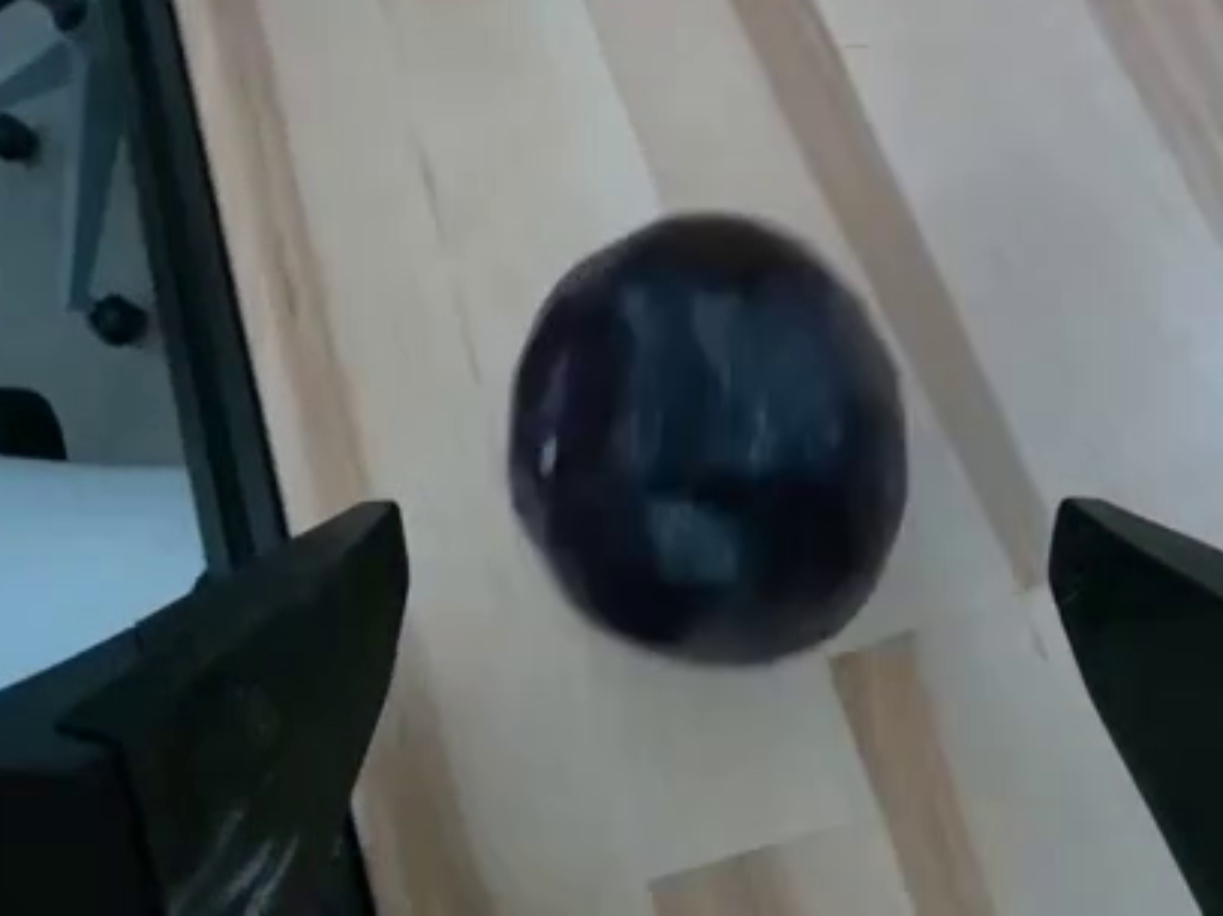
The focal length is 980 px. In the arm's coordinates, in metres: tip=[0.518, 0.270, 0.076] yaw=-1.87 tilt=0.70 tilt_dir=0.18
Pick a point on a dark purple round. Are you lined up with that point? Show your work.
Dark purple round: at (704, 421)
Spot straight below the gripper: (781, 560)
Error right in the image ≈ -0.008 m
Error up in the image ≈ 0.018 m
Image right, in the arm's axes = (cos(yaw), sin(yaw)) = (cos(-1.87), sin(-1.87)) = (-0.295, -0.956)
Image up, in the arm's axes = (-sin(yaw), cos(yaw)) = (0.956, -0.295)
Move = error right · image right + error up · image up = -0.008 · (-0.295, -0.956) + 0.018 · (0.956, -0.295) = (0.020, 0.002) m
Goal = tip + move = (0.518, 0.270) + (0.020, 0.002) = (0.538, 0.272) m
Distance to move = √(0.020² + 0.002²) = 0.02010 m
Lined up (within 0.02 m)? 0.02010 ≥ 0.02, so no
